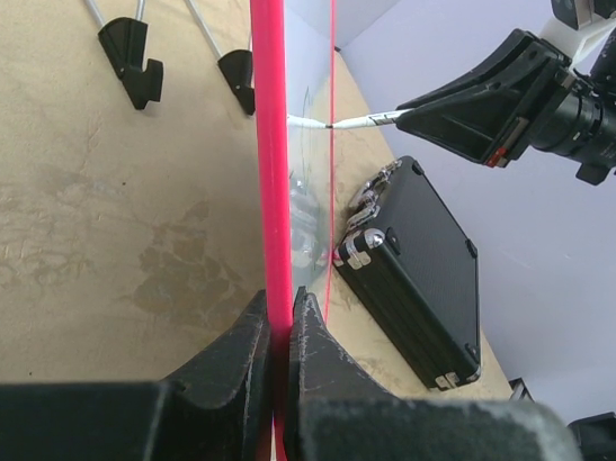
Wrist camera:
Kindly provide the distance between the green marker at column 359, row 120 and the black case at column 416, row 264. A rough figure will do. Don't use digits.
eighteen centimetres
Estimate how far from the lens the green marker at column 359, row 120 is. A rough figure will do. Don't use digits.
thirty-seven centimetres
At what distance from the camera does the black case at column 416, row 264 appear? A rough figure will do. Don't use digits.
forty-eight centimetres
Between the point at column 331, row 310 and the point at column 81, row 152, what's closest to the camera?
the point at column 81, row 152
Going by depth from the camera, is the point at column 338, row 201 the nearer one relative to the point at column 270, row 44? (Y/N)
N
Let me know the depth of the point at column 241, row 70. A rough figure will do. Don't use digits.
forty-seven centimetres
